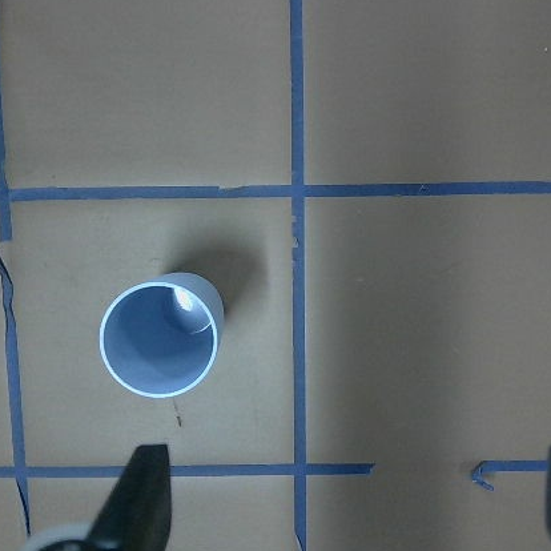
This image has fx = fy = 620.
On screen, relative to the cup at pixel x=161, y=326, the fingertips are lower.
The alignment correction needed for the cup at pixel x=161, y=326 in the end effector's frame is 13.2 cm left and 5.2 cm down.
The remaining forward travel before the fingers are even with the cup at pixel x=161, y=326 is 34.7 cm.
